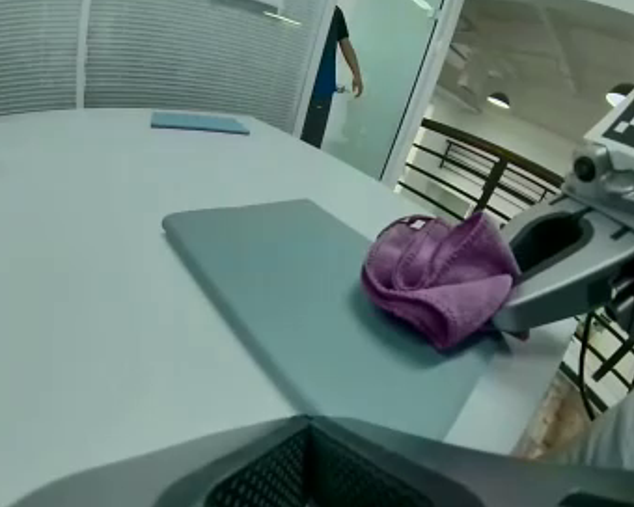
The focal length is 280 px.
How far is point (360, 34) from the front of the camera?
5.750 ft

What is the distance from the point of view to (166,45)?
3.136 feet

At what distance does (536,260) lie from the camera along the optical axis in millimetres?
178

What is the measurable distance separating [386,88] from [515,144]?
2.954 m

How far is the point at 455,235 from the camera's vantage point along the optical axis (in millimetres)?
149

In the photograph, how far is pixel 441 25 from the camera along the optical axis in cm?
159.1

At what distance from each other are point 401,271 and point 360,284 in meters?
0.041

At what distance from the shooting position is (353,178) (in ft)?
1.581

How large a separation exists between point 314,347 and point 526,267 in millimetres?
166

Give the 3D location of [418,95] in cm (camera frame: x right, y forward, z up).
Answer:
(71.0, 179.8, 110.7)

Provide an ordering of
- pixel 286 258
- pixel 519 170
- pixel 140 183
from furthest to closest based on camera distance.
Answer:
pixel 519 170, pixel 140 183, pixel 286 258

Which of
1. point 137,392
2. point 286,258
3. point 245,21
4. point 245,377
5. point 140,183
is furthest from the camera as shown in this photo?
point 245,21

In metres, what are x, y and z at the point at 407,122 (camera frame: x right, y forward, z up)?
(0.647, 1.894, 0.946)

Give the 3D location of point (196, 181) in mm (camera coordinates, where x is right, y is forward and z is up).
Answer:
(-133, 295, 81)

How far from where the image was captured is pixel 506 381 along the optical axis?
149 millimetres

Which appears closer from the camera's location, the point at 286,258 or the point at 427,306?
the point at 427,306

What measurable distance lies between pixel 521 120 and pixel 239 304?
4.938 metres

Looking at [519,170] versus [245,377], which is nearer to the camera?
[245,377]

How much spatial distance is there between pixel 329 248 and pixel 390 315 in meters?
0.074

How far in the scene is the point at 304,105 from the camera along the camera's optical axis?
146.2 cm

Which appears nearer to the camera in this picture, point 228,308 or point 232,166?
point 228,308

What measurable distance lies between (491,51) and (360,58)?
9.696 feet

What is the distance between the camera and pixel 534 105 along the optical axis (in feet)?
10.201
